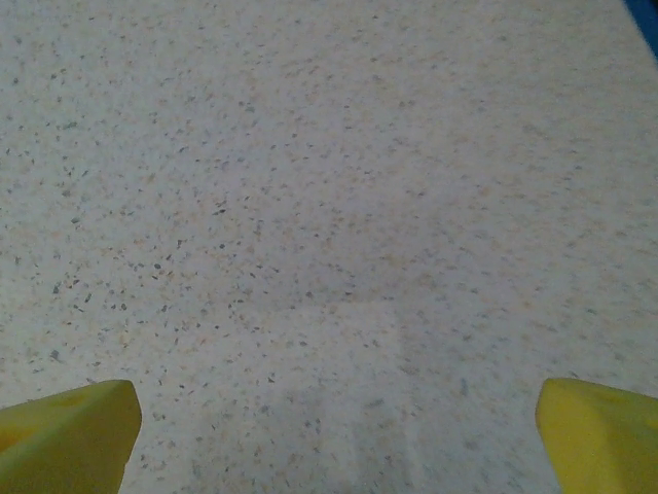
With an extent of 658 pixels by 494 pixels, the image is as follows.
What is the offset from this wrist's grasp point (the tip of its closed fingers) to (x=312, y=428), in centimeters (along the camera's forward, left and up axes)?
(8.8, 1.0, -4.5)

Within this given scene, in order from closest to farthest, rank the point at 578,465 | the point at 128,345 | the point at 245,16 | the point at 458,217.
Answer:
1. the point at 578,465
2. the point at 128,345
3. the point at 458,217
4. the point at 245,16

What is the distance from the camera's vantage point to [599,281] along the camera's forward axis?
22.1cm

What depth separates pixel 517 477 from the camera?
0.593 ft

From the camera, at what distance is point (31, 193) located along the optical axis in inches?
8.23

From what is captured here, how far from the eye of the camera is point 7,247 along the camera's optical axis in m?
0.198

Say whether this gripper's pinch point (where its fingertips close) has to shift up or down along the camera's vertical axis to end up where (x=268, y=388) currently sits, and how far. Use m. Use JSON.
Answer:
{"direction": "down", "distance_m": 0.029}

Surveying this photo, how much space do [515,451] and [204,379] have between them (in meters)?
0.148

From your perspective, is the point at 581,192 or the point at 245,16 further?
the point at 245,16

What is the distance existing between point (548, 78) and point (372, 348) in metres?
0.224

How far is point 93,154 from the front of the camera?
22.1 cm

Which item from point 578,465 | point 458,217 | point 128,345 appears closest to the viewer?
point 578,465

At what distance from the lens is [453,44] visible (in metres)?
0.278

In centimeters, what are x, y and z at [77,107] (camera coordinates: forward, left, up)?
(23.1, 14.7, 8.3)

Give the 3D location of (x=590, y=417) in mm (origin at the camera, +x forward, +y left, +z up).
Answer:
(76, -50, -32)

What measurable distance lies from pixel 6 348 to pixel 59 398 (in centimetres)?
13.8

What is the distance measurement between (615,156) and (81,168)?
0.320 m

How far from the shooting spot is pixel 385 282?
8.23 inches

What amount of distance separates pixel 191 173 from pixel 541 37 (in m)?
0.264

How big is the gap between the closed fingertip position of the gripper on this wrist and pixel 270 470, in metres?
0.104

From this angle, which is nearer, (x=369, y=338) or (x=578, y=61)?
(x=369, y=338)

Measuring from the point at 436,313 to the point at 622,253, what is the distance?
0.120 metres

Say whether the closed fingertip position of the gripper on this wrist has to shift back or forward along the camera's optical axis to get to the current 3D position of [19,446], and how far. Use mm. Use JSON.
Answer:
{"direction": "back", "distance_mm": 30}

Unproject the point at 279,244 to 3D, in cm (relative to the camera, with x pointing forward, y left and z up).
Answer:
(21.2, 2.7, 0.4)

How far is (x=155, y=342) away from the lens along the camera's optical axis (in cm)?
18.8

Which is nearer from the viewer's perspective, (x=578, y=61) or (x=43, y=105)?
(x=43, y=105)

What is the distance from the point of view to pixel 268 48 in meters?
0.261
